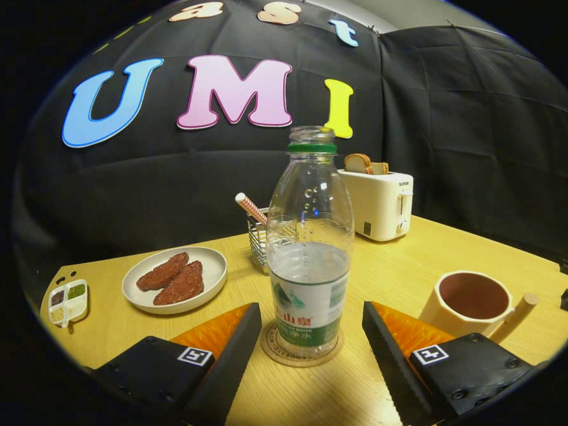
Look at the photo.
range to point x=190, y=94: 0.433m
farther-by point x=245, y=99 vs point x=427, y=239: 0.116m
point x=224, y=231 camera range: 0.569m
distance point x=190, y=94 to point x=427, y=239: 0.747m
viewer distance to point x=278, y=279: 0.136m
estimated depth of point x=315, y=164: 0.124m
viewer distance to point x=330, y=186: 0.123m
